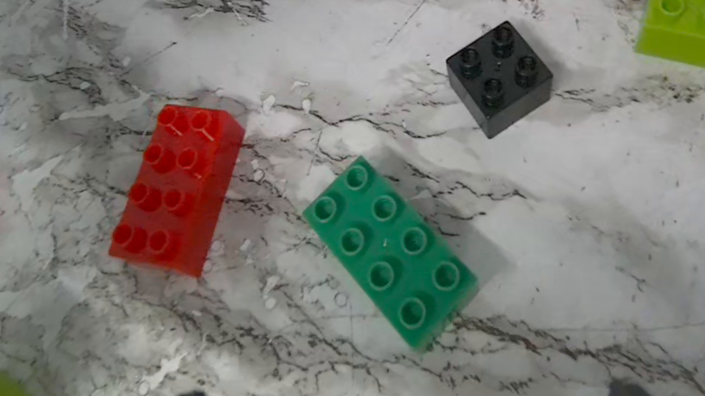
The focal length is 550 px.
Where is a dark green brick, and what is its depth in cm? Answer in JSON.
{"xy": [378, 235], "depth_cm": 20.2}
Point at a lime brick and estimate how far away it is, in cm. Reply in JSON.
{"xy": [692, 5], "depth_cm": 21.9}
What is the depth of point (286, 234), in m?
0.231
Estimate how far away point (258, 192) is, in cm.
24.1
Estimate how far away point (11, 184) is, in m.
0.265
